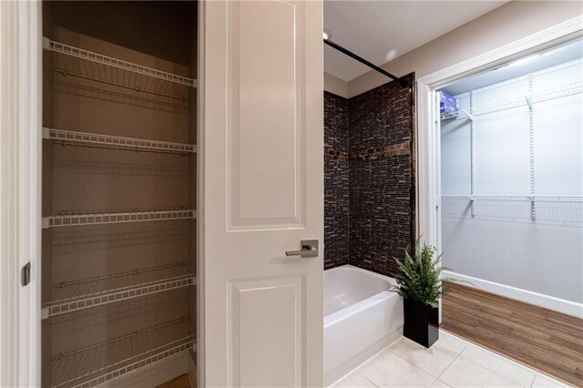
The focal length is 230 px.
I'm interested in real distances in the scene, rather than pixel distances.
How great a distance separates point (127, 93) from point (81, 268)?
1.01m

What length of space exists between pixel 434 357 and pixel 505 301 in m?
1.60

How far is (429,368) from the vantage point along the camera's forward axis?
5.10 feet

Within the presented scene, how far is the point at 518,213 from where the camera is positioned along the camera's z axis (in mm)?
2625

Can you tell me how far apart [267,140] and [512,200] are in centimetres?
311

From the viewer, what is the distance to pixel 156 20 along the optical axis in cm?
146

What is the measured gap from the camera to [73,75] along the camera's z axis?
4.00 ft

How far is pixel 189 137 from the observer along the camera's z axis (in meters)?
1.51

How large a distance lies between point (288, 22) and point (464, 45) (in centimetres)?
162

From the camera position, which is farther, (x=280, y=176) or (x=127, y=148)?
(x=127, y=148)

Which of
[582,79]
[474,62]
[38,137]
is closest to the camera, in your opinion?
[38,137]

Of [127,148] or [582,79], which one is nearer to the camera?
[127,148]

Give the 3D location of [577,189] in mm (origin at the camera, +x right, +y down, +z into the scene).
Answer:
(2777, -40, 2264)

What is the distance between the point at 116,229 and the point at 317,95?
135cm

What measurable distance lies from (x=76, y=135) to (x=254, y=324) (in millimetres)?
1166

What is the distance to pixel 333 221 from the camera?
262 centimetres

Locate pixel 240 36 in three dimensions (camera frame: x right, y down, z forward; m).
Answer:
(-0.22, -0.68, 1.02)

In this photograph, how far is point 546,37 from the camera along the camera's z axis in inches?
58.6

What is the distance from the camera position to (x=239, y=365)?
1002 millimetres

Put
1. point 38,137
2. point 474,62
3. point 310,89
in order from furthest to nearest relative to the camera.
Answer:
point 474,62
point 310,89
point 38,137

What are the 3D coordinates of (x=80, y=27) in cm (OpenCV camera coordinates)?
(-113, -89, 125)

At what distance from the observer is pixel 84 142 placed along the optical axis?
1.22 metres

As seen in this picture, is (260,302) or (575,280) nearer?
(260,302)
